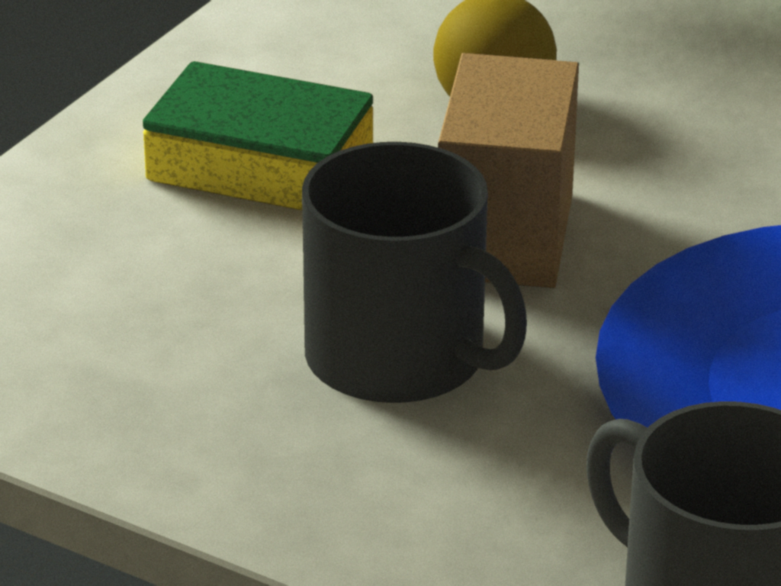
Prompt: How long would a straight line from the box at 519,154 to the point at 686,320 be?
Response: 0.4 feet.

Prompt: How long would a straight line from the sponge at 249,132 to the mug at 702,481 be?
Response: 1.2 feet.

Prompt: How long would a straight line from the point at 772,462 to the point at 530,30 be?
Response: 1.3 feet.

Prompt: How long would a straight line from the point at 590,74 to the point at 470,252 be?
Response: 1.0 feet.

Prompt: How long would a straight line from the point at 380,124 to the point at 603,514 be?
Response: 1.3 feet.

